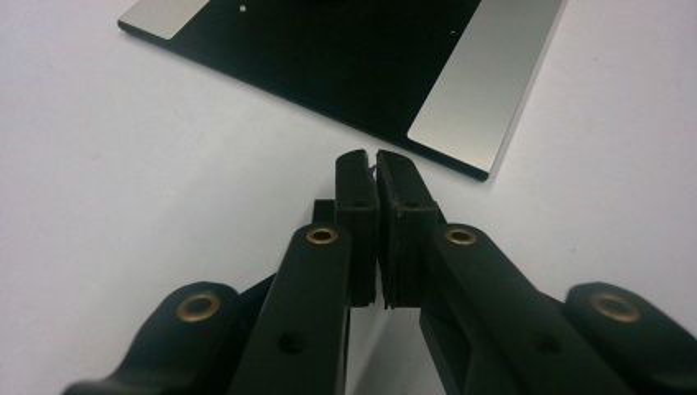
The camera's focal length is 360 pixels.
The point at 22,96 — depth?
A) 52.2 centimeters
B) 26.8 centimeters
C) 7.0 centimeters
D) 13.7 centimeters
D)
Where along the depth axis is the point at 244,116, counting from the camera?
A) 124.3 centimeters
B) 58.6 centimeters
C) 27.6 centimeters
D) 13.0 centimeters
D)
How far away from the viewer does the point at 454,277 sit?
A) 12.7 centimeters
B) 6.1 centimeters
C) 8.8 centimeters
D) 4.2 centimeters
B)
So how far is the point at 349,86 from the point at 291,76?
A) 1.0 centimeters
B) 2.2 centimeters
B)
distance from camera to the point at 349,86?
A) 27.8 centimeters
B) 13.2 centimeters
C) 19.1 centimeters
B)
